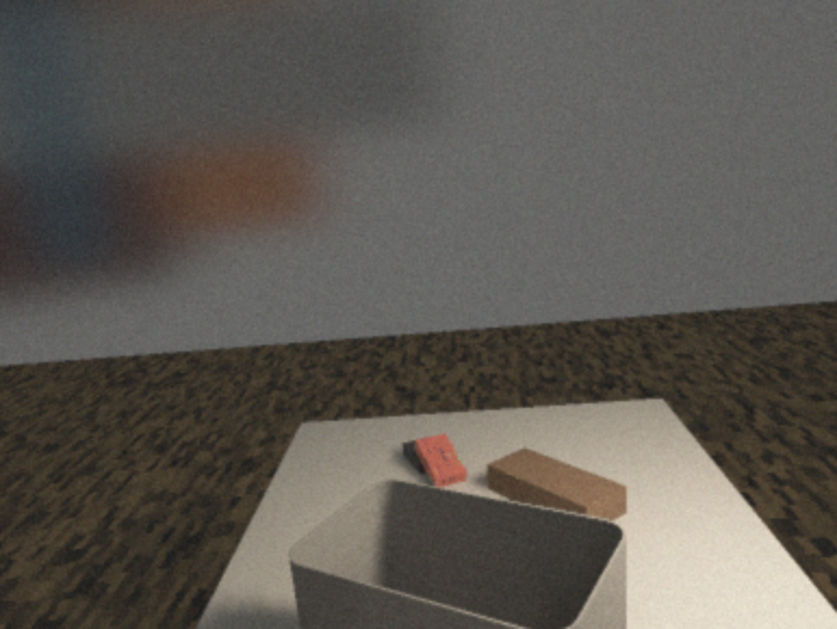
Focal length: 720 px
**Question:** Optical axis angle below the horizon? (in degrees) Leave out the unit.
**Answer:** 13

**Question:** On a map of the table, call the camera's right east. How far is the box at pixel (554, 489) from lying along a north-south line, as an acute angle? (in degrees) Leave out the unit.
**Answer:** 37

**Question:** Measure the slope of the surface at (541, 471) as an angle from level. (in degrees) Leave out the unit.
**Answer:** 0

